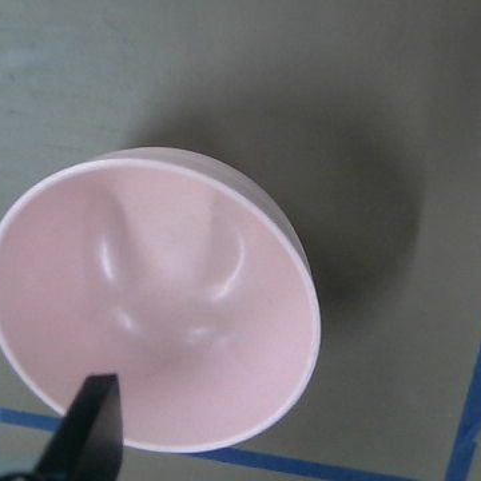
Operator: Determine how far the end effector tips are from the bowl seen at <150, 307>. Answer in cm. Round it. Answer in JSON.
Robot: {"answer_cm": 13}
